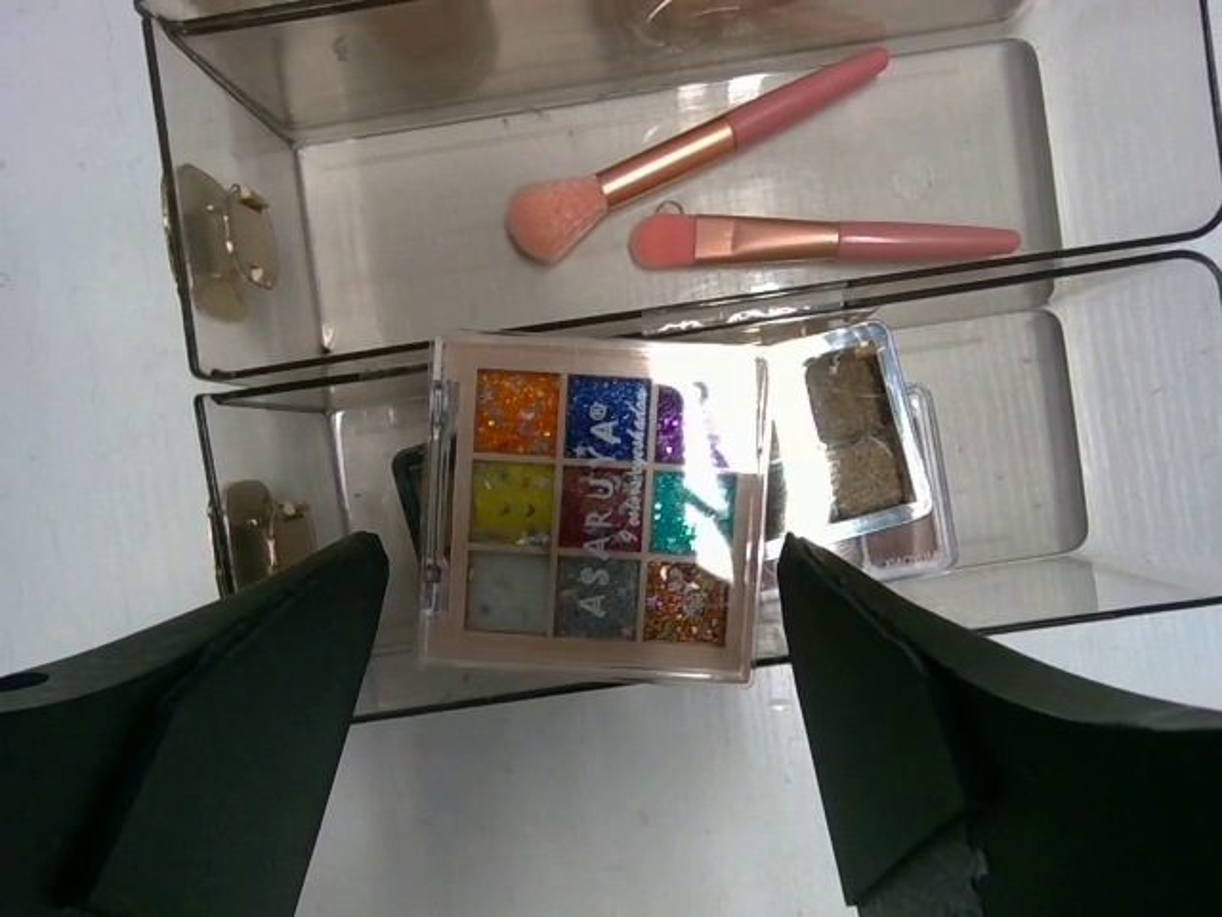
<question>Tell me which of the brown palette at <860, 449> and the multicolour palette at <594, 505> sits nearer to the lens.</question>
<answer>multicolour palette</answer>
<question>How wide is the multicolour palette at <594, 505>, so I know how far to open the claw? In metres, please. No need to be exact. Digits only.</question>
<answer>0.07</answer>
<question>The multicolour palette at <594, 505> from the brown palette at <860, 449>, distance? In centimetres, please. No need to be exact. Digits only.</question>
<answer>7</answer>
